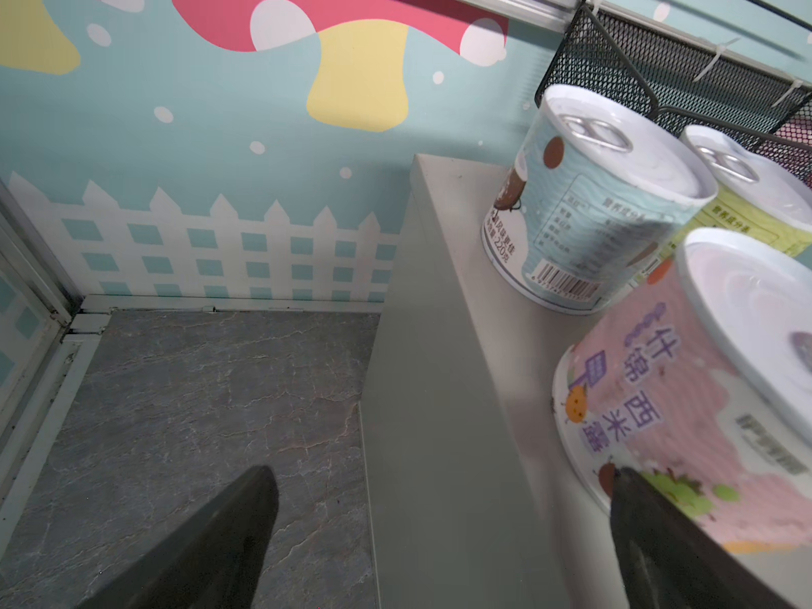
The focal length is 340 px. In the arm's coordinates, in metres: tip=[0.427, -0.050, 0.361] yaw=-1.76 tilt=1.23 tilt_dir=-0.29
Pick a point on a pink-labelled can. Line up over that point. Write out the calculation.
Pink-labelled can: at (736, 385)
Where the gripper would land: (340, 596)
Error right in the image ≈ 0.052 m
Error up in the image ≈ 0.009 m
Image right, in the arm's axes = (cos(yaw), sin(yaw)) = (cos(-1.76), sin(-1.76)) = (-0.188, -0.982)
Image up, in the arm's axes = (-sin(yaw), cos(yaw)) = (0.982, -0.188)
Move = error right * image right + error up * image up = 0.052 * (-0.188, -0.982) + 0.009 * (0.982, -0.188) = (-0.001, -0.053) m
New position = tip + move = (0.427, -0.050) + (-0.001, -0.053) = (0.426, -0.103) m
Distance to move = sqrt((-0.001)^2 + (-0.053)^2) = 0.053 m
Lined up already (within 0.02 m)? 0.053 >= 0.02, so no
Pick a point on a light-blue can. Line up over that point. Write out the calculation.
Light-blue can: at (604, 187)
Where the gripper would land: (340, 596)
Error right in the image ≈ 0.043 m
Error up in the image ≈ 0.077 m
Image right, in the arm's axes = (cos(yaw), sin(yaw)) = (cos(-1.76), sin(-1.76)) = (-0.188, -0.982)
Image up, in the arm's axes = (-sin(yaw), cos(yaw)) = (0.982, -0.188)
Move = error right * image right + error up * image up = 0.043 * (-0.188, -0.982) + 0.077 * (0.982, -0.188) = (0.068, -0.057) m
New position = tip + move = (0.427, -0.050) + (0.068, -0.057) = (0.495, -0.107) m
Distance to move = sqrt(0.068^2 + (-0.057)^2) = 0.089 m
Lined up already (within 0.02 m)? 0.089 >= 0.02, so no
